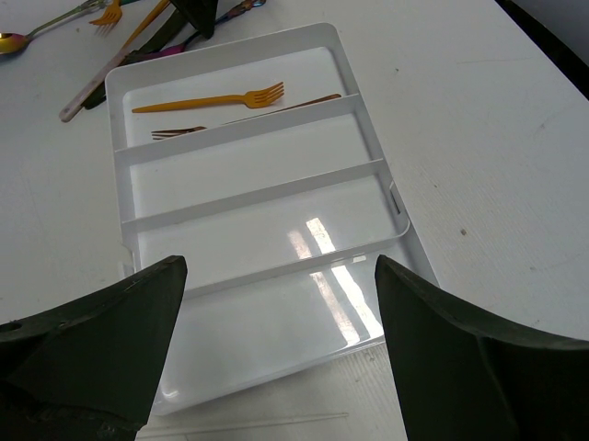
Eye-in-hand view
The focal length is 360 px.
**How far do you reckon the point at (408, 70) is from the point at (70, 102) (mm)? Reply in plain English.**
The actual distance between the point at (408, 70) and the point at (70, 102) is close to 402 millimetres.

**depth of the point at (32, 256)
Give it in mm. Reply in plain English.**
In this image, the depth of the point at (32, 256) is roughly 370 millimetres.

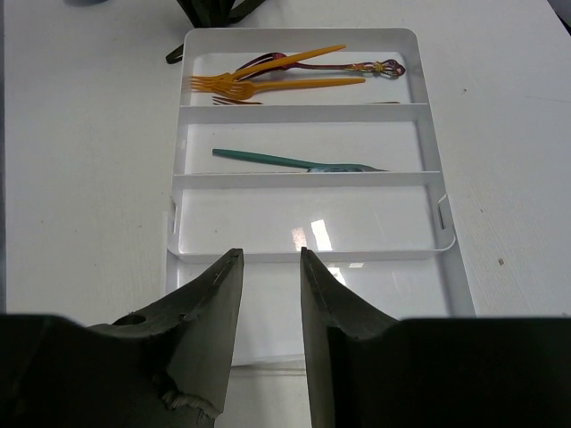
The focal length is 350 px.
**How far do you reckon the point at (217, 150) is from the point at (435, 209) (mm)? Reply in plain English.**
The actual distance between the point at (217, 150) and the point at (435, 209) is close to 237 millimetres.

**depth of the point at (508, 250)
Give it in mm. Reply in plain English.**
In this image, the depth of the point at (508, 250) is roughly 354 millimetres.

